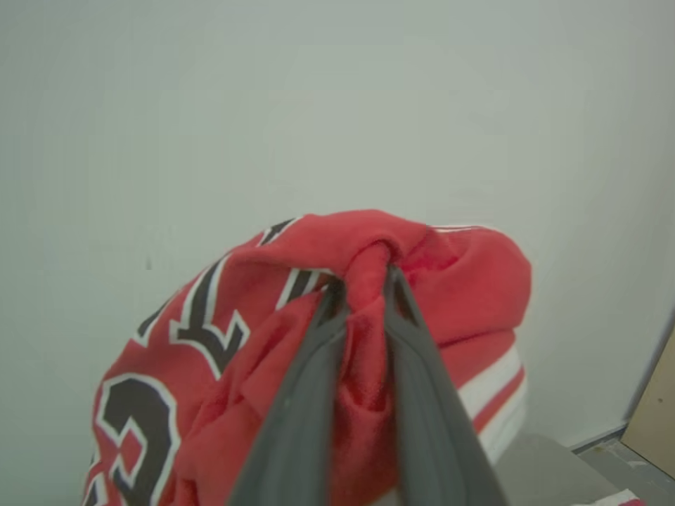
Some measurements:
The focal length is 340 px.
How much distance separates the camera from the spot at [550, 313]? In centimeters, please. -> 68.4 centimeters from the camera.
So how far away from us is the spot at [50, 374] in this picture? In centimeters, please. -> Somewhere near 36.5 centimeters.
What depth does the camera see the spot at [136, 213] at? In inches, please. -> I'd estimate 14.2 inches.
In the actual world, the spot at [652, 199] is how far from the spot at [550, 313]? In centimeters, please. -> Just about 36.3 centimeters.
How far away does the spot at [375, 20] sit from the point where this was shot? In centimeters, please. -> I'd estimate 38.9 centimeters.
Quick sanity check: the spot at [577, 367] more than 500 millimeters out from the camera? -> Yep.
